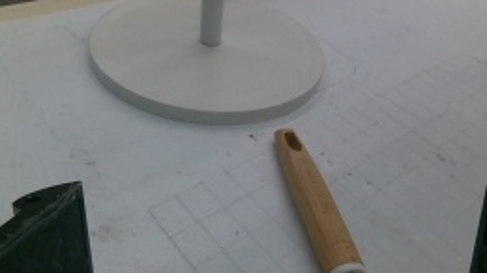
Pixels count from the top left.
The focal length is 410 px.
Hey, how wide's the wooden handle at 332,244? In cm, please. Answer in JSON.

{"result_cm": 2.1}

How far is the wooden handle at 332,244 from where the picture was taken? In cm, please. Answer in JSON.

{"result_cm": 21.9}

